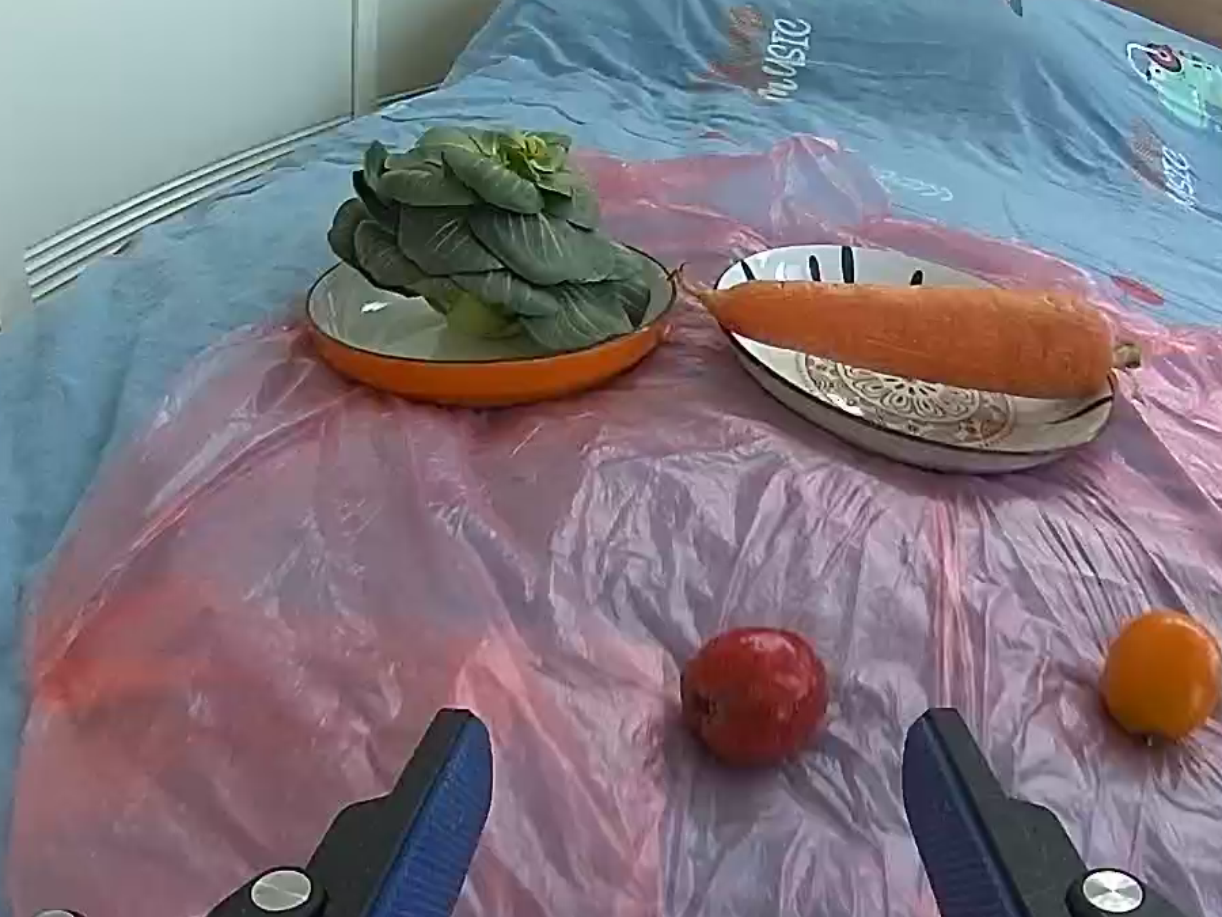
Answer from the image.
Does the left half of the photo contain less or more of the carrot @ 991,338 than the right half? less
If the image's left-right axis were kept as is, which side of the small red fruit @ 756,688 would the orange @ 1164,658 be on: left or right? right
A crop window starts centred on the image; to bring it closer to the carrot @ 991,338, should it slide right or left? right
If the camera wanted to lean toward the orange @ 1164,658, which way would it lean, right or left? right
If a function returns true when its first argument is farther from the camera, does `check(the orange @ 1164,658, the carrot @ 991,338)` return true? no
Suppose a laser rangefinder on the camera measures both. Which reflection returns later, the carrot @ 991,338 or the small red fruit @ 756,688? the carrot
